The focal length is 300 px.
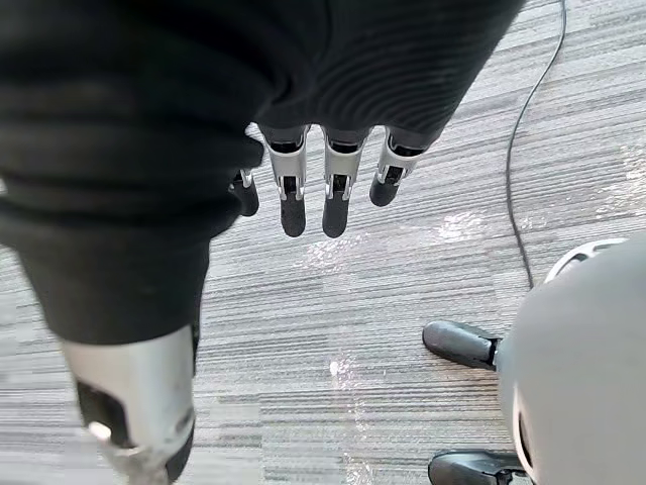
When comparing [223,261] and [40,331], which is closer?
[223,261]

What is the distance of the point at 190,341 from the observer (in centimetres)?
6.1

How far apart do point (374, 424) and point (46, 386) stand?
890 millimetres

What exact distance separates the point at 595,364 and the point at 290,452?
22.18 inches

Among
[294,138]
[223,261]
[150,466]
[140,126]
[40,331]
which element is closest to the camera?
[140,126]

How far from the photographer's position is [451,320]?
53.6 centimetres

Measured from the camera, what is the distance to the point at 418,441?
520 millimetres

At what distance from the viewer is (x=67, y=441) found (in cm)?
77.0

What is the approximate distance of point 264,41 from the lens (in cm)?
4.6

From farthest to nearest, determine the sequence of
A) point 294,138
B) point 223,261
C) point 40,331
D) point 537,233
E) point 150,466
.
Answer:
point 40,331
point 223,261
point 537,233
point 294,138
point 150,466

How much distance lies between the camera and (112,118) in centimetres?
3.8

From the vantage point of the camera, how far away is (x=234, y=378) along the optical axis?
2.107ft

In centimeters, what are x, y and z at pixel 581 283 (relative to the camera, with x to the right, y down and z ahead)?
(16.4, 1.9, 18.8)

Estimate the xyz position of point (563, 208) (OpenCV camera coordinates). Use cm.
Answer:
(41.9, -7.5, 51.5)

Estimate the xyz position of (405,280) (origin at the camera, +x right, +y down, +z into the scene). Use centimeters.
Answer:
(16.6, 5.0, 56.8)

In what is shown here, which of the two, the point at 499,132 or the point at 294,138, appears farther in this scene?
the point at 499,132

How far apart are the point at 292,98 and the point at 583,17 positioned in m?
0.805

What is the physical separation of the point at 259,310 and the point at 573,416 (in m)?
0.547

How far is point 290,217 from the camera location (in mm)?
174

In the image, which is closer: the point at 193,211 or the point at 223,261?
the point at 193,211

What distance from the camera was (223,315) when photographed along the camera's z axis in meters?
0.675

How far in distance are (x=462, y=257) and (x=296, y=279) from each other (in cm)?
31.9

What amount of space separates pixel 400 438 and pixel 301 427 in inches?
7.20
